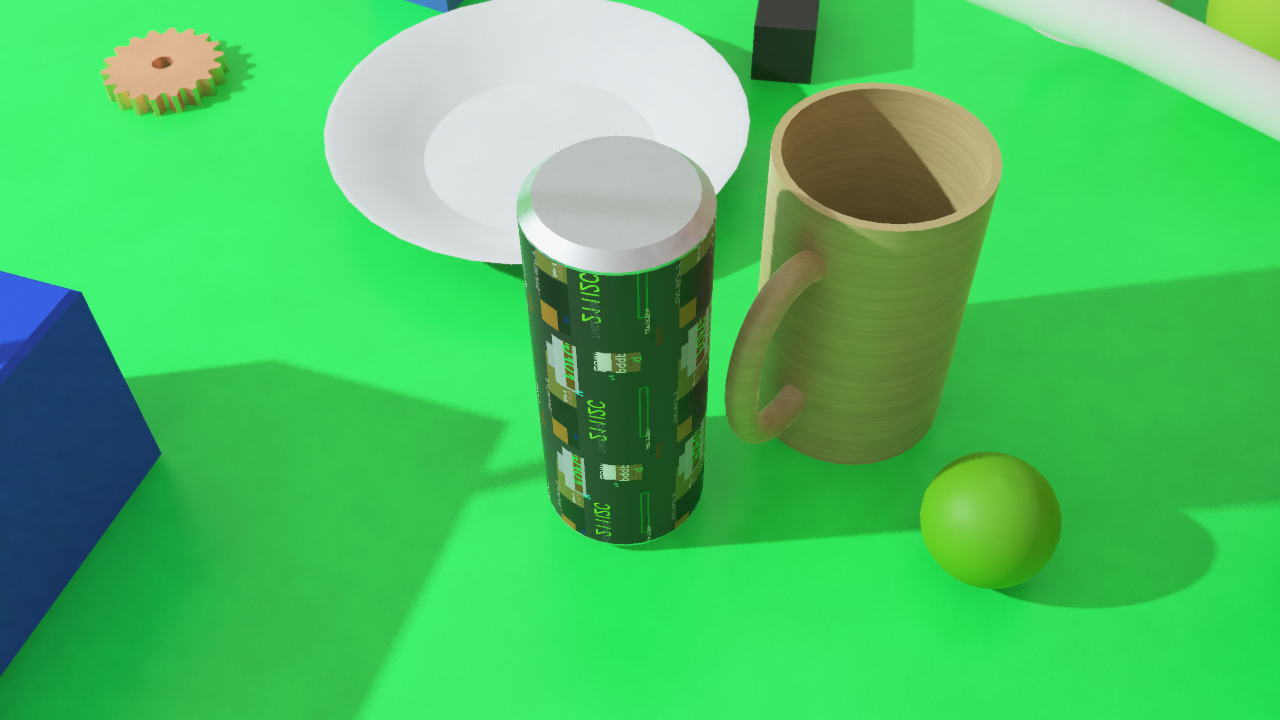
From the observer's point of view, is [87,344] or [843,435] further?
[843,435]

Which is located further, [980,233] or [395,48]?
[395,48]

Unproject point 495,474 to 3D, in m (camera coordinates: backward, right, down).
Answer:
(-0.435, -0.050, 0.040)

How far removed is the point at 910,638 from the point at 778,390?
0.092 meters

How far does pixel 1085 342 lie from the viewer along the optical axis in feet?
1.549

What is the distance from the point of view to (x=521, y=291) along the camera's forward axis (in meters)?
0.492

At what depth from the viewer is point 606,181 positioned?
33.2 centimetres

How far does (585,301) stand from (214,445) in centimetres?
18.7

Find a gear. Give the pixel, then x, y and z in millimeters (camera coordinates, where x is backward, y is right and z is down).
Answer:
(164, 72), at (-572, -216, -131)

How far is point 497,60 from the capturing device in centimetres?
57.6

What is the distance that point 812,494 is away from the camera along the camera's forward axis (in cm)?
42.8

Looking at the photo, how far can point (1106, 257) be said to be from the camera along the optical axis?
50.2 cm

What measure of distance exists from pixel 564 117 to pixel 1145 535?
0.970 feet

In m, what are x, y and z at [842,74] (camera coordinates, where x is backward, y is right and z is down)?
(-0.582, 0.094, -0.132)

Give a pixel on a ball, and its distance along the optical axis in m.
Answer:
(990, 520), 0.375 m

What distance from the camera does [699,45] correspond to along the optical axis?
1.833ft

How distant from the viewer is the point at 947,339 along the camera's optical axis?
40.3 cm

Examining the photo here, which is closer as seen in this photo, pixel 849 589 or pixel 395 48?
pixel 849 589

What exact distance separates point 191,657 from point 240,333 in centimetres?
13.6
